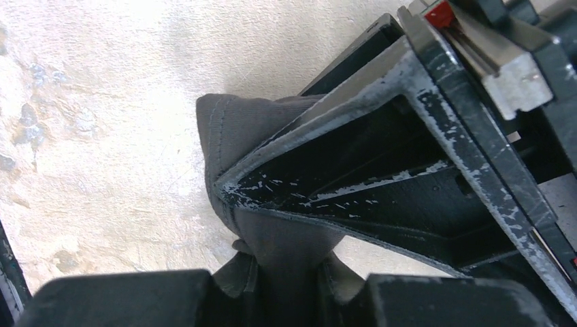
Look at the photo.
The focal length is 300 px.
Prompt: Of the surface at 173,61 and the surface at 245,147, which lies nearer to the camera?
Response: the surface at 245,147

Prompt: Of the surface at 107,234 and the surface at 337,187, which lies nearer to the camera?
Response: the surface at 337,187

Prompt: Of the surface at 354,80 and the surface at 258,215, which lies nearer to the camera?
Response: the surface at 354,80

Prompt: Tell me the distance between the surface at 107,234 and the surface at 404,174. Answer in m.
Response: 0.147 m

Prompt: Let me know the depth of the surface at 404,174. Answer in m.
Response: 0.075 m

